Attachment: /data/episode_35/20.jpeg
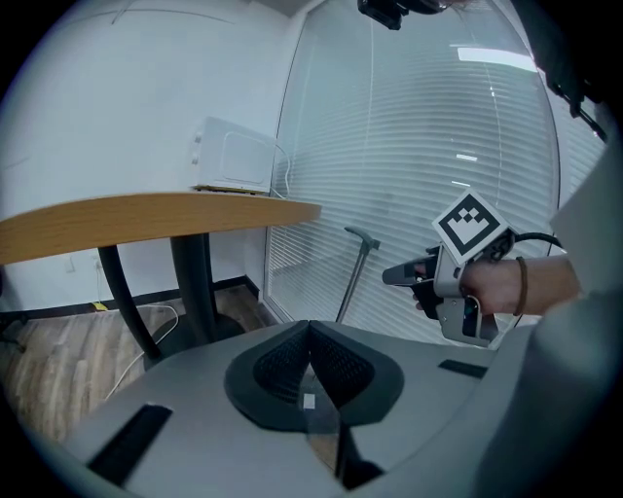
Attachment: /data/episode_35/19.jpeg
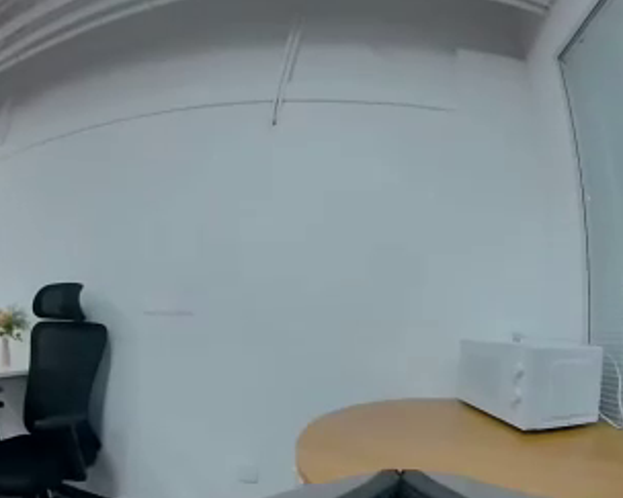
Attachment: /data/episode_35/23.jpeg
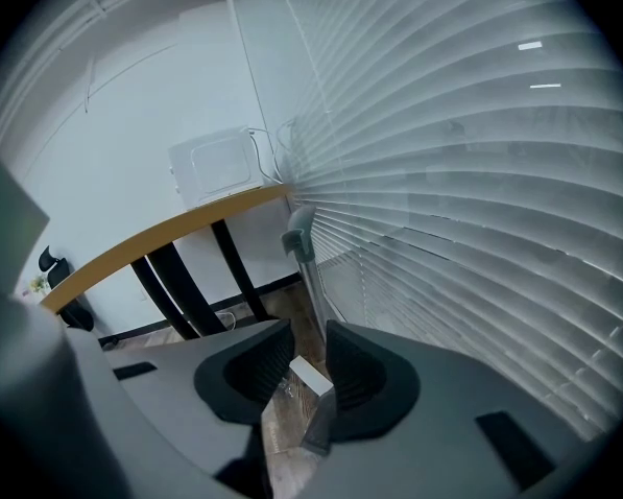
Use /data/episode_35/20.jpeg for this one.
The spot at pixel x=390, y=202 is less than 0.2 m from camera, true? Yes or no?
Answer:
No.
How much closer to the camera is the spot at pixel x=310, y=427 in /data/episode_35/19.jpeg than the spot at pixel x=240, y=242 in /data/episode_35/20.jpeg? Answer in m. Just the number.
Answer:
0.29
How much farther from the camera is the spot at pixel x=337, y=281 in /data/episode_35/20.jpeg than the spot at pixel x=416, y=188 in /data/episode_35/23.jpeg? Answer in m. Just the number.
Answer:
0.39
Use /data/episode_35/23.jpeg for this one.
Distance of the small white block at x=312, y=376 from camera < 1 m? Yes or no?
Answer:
Yes.
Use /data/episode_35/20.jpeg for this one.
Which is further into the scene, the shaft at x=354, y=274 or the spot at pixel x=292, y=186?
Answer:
spot at pixel x=292, y=186
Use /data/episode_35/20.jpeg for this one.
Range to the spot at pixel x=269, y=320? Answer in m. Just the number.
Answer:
0.85
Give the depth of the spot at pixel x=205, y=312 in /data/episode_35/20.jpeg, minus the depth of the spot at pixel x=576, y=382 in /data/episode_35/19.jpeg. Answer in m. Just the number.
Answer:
-0.23
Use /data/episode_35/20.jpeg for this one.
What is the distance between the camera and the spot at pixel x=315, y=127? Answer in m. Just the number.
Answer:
0.50
